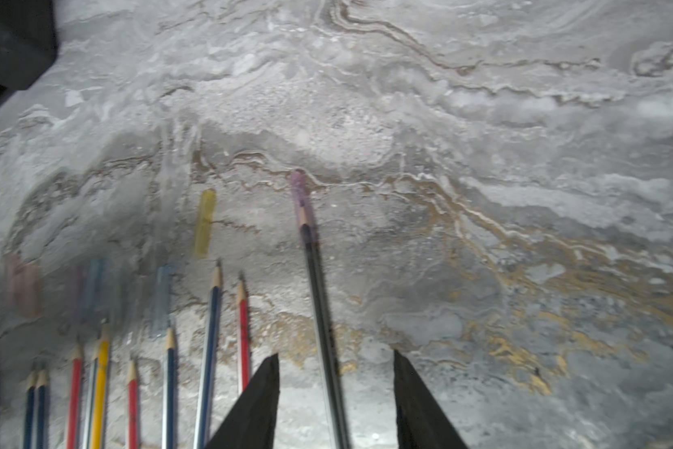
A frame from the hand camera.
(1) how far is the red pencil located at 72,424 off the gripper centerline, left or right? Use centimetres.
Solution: 20.2 cm to the left.
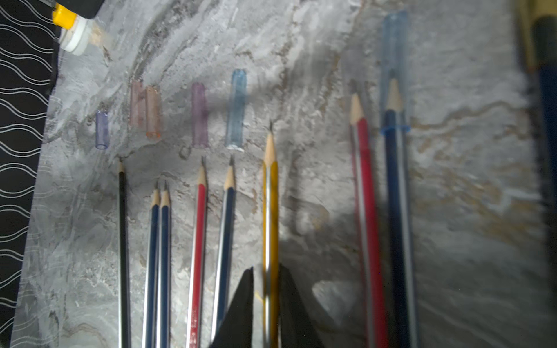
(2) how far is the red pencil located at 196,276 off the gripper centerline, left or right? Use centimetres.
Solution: 4.8 cm to the left.
